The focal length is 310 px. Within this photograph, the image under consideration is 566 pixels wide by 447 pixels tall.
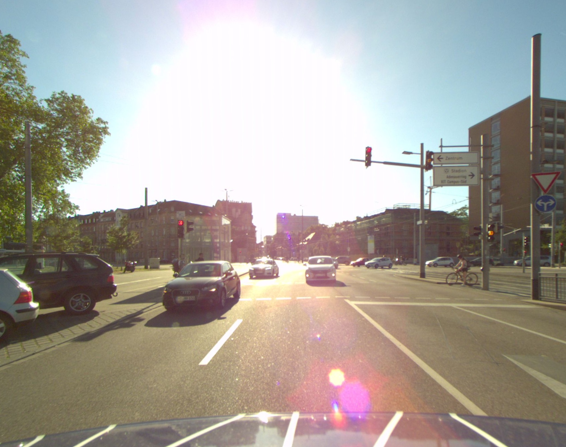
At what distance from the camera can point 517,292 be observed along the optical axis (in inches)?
515

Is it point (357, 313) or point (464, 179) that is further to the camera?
point (464, 179)

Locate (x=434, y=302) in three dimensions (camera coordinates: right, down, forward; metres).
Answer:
(5.12, 2.68, 9.80)

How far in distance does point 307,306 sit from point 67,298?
6.55 metres

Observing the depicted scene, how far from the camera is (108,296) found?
8.84 metres

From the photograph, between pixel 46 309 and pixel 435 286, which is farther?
pixel 435 286

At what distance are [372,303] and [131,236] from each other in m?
30.2

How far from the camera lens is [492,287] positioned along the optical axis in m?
15.3

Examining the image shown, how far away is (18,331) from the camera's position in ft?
19.2

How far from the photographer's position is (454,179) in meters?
13.4

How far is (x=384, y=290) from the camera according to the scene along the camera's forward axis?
13.0m

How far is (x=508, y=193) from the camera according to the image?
74210 millimetres

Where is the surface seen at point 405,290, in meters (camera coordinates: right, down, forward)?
(5.56, 3.05, 13.28)

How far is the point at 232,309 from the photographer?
9.31m

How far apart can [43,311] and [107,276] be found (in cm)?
165

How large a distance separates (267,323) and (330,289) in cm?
689

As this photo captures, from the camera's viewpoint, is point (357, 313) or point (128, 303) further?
point (128, 303)

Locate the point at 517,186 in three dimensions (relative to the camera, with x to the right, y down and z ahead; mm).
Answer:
(56370, -8550, 72065)

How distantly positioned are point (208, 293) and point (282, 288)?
6.63 meters

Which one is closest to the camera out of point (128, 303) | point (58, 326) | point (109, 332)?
point (109, 332)

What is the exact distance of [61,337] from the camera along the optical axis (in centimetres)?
659

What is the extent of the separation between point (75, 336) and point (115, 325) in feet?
3.47

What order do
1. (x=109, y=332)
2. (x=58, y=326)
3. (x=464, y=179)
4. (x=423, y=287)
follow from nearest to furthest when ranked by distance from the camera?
1. (x=109, y=332)
2. (x=58, y=326)
3. (x=464, y=179)
4. (x=423, y=287)
